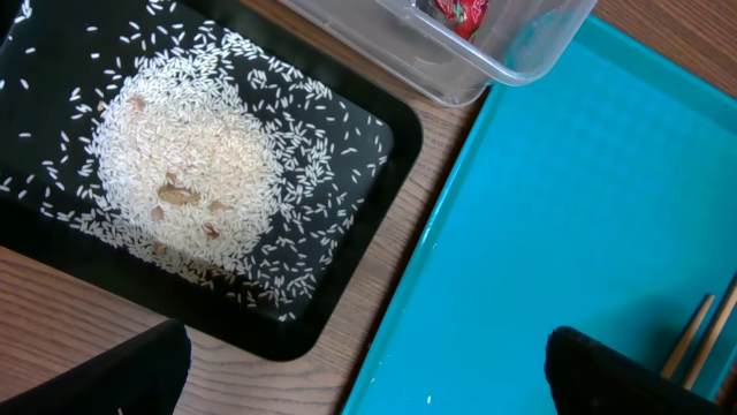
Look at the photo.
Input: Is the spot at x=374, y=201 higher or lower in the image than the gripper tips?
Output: Higher
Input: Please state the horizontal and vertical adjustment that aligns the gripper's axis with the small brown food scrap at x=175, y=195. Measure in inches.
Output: Left by 5.2 inches, then down by 1.2 inches
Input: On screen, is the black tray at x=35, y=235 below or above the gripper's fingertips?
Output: Above
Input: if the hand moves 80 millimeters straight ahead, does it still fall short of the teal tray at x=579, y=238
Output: Yes
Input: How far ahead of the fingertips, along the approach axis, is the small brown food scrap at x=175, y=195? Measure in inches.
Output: Approx. 6.3 inches
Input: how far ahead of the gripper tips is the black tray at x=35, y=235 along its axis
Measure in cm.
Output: Approx. 13.3 centimeters
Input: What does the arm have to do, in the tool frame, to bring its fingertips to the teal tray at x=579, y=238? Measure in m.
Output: Right by 0.170 meters, then down by 0.082 meters, then forward by 0.190 meters
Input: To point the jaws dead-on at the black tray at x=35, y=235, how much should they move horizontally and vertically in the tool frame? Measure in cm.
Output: Left by 21.3 centimeters, then down by 4.7 centimeters
